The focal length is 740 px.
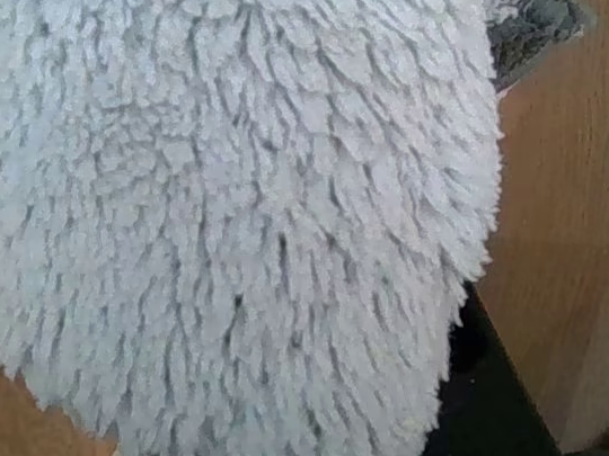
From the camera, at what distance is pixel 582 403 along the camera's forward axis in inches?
22.95

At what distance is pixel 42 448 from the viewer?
587 mm

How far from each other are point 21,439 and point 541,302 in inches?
16.24

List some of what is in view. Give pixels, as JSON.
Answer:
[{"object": "cloth", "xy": [224, 209]}]

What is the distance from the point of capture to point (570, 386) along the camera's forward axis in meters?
0.57

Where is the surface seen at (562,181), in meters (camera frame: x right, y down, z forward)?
(0.170, -0.031, 0.501)

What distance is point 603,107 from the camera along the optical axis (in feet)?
1.57

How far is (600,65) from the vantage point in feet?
1.53

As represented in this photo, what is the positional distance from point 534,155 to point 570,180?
0.03 metres

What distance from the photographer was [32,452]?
588mm

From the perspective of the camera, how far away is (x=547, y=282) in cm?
53.5

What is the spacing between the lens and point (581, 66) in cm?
46.6

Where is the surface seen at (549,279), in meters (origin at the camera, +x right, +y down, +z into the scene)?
(0.171, 0.036, 0.534)
